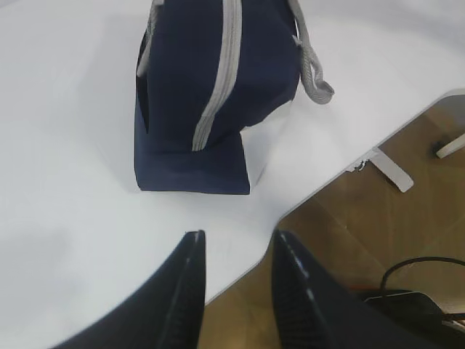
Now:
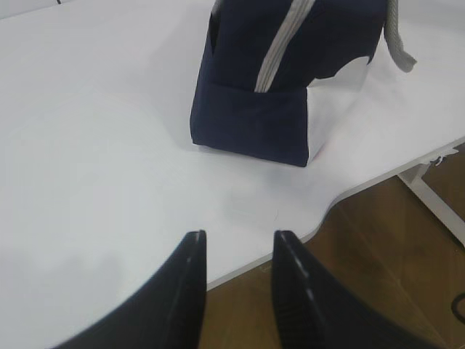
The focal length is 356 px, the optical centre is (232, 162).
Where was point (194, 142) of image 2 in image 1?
[141, 189]
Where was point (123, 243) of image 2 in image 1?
[91, 302]
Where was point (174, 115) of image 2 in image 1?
[116, 154]
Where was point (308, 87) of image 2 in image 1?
[241, 131]
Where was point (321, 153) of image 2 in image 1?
[262, 176]
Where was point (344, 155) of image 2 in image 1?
[282, 175]
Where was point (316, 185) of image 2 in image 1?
[260, 210]
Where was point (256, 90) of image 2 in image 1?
[194, 149]
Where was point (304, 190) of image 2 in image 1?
[250, 216]
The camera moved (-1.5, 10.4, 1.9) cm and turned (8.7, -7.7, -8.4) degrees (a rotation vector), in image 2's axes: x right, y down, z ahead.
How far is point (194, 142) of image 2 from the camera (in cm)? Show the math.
In image 1: (141, 189)
Lens distortion: small
With the camera's turn undone = (141, 189) rotated by (-8.7, 7.7, 8.4) degrees = (182, 233)
Shift in y = 233 - 142 = 91 px
Pixels from centre = 233 - 162 = 71 px
Depth = (focal length · move down - pixels from centre · move ahead) / shift = (356 · 10.4 - 71 · 1.9) / 91 = (3702.4 - 134.9) / 91 = 3567.5 / 91 = 39.2 cm
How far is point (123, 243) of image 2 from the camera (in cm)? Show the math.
In image 1: (91, 302)
Lens distortion: small
With the camera's turn undone = (91, 302) rotated by (-8.7, 7.7, 8.4) degrees = (113, 340)
Shift in y = 340 - 243 = 97 px
Pixels from centre = 340 - 162 = 178 px
Depth = (focal length · move down - pixels from centre · move ahead) / shift = (356 · 10.4 - 178 · 1.9) / 97 = (3702.4 - 338.2) / 97 = 3364.2 / 97 = 34.7 cm
